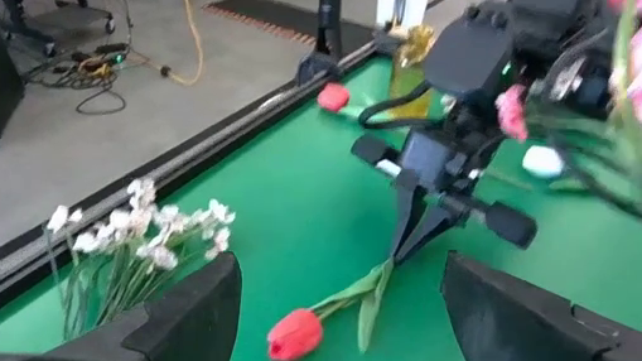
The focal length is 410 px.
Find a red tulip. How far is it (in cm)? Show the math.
Location: (294, 333)
Edge pixels: (269, 356), (318, 317)
Size in the image = √((318 - 269)² + (356 - 317)²) = 63 px
Physical size ≈ 5.1 cm
Distance from the camera = focal length · physical size / size in the image = 410 · 5.1 / 63 = 33.2 cm
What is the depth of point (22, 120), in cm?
215.6
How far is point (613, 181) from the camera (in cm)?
51.5
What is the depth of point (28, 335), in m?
0.351
